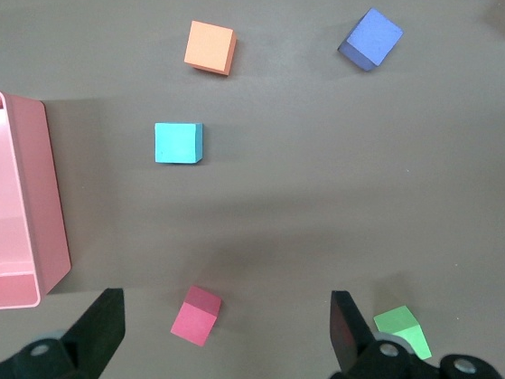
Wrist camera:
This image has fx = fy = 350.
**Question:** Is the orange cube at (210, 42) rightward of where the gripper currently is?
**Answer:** no

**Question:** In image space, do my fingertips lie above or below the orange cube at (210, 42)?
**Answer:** Below.

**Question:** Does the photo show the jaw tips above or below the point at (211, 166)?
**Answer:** Below.

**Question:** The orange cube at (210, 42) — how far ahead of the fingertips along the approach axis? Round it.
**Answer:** Approximately 36cm.

